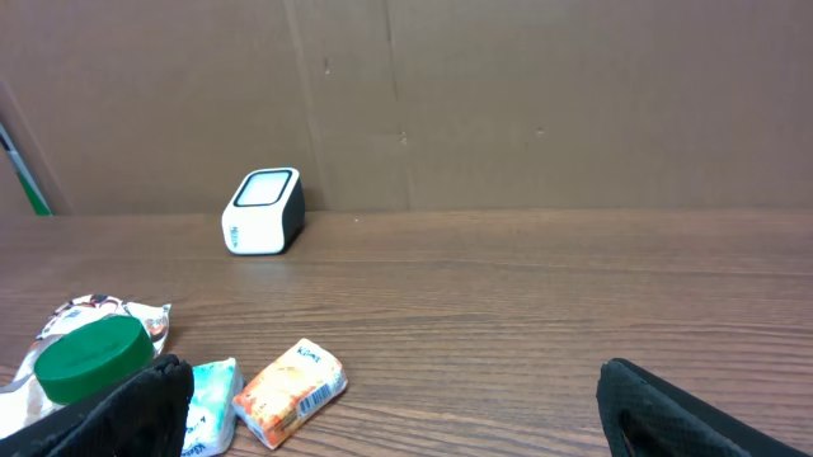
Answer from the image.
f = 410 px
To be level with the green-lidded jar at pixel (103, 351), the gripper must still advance 148 millimeters.
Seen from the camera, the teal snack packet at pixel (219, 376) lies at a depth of 324 millimeters.
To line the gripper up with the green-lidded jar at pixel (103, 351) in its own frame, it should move 208 millimeters to the left and 125 millimeters down.
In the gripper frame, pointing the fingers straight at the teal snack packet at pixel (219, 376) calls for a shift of 146 millimeters to the left and 171 millimeters down.
